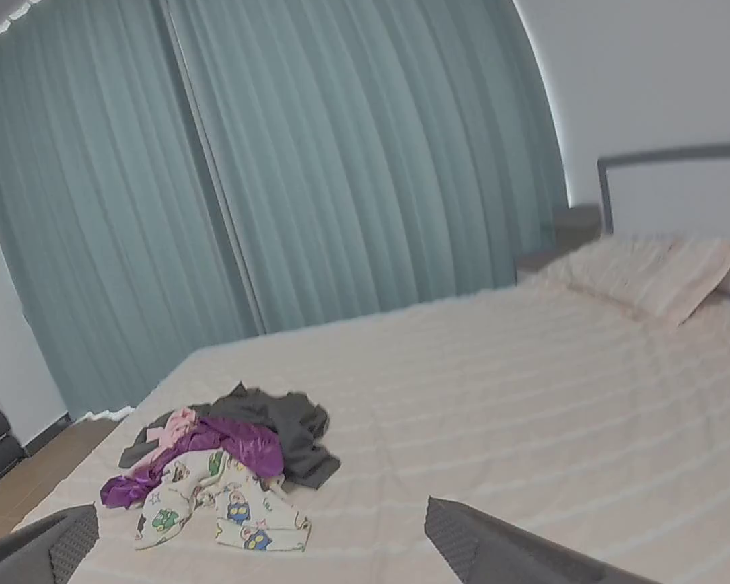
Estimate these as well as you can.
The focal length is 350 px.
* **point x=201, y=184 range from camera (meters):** 1.59
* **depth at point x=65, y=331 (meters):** 1.65
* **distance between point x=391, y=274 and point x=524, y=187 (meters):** 0.84
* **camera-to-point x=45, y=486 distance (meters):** 1.10
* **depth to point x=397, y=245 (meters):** 1.75
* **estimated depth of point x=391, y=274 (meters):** 1.77
